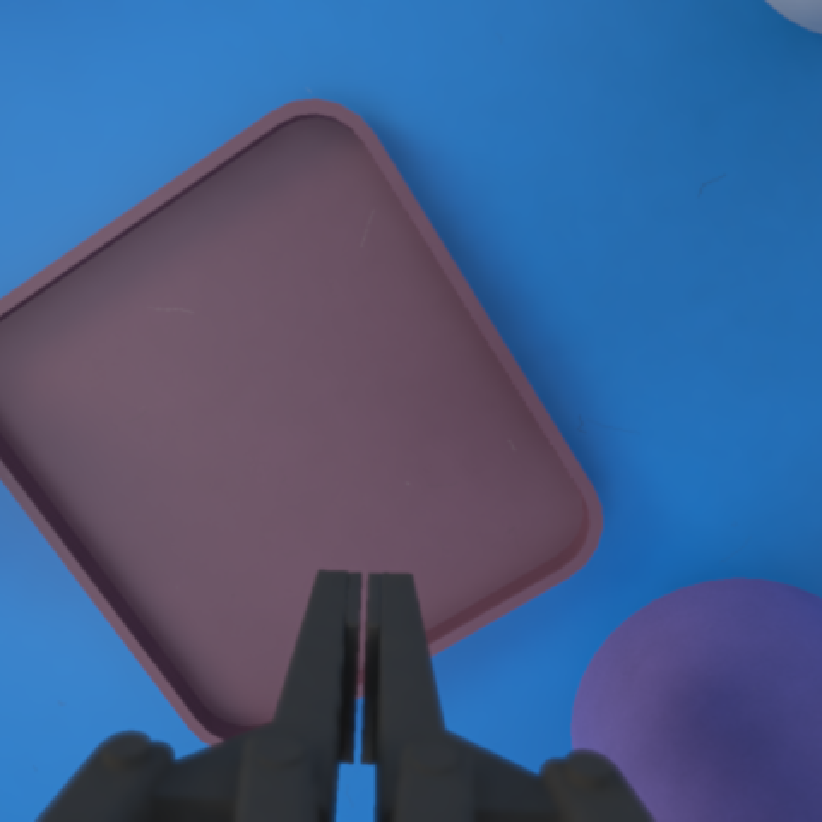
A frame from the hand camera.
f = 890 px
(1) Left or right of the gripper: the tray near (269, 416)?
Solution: Left
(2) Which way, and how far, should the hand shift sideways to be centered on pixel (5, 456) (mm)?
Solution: Left by 84 millimeters
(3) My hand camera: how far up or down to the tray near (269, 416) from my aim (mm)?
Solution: Up by 22 millimeters
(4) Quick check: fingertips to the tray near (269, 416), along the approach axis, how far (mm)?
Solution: 69 millimeters
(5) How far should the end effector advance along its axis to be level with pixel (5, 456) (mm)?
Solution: 65 millimeters
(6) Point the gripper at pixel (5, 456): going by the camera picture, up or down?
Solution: Up
